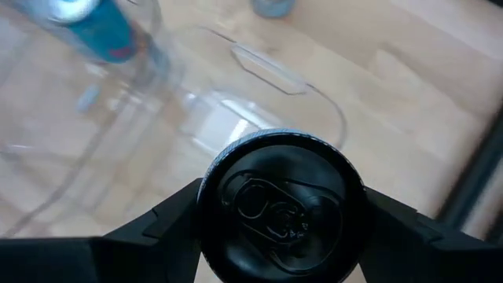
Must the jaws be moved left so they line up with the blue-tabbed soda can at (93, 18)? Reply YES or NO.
YES
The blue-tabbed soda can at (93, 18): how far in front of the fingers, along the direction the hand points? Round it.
Looking down the gripper's axis, the fingertips are behind the blue-tabbed soda can at (93, 18) by 5 inches.
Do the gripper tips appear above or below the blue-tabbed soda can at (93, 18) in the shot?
The gripper tips appear below the blue-tabbed soda can at (93, 18) in the shot.
